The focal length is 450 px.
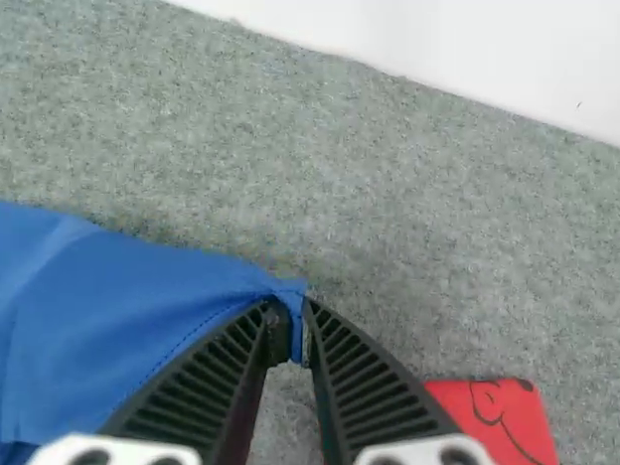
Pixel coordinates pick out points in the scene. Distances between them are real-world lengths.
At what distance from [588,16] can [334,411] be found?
0.360 meters

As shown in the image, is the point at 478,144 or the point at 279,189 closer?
the point at 279,189

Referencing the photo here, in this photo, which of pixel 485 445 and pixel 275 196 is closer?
pixel 485 445

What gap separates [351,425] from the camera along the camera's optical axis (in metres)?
0.086

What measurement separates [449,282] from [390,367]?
22.0 cm

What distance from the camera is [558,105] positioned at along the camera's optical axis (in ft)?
1.284

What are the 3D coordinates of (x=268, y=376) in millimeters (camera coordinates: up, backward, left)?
(-79, -248, 23)

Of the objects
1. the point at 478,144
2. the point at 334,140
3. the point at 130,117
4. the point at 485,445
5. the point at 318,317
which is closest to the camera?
the point at 318,317

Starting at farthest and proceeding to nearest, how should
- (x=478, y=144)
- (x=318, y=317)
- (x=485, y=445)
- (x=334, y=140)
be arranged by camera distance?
(x=478, y=144) → (x=334, y=140) → (x=485, y=445) → (x=318, y=317)

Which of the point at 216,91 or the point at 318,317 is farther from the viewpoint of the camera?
the point at 216,91

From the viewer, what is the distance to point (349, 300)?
27.8 cm

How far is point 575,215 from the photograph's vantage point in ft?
1.194

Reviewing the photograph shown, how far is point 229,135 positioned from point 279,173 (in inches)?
1.69

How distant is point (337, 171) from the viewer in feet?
1.040

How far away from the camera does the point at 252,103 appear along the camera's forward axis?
0.322 m

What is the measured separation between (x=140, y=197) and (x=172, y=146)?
0.041 meters

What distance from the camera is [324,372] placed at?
101 millimetres

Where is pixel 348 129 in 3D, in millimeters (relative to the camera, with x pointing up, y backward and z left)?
(77, -335, -29)

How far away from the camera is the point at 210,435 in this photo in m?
0.083

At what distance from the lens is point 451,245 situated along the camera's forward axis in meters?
0.317

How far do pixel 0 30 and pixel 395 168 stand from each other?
0.280 m

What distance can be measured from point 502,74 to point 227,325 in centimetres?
35.0

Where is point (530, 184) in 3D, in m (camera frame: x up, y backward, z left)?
(0.040, -0.364, -0.181)
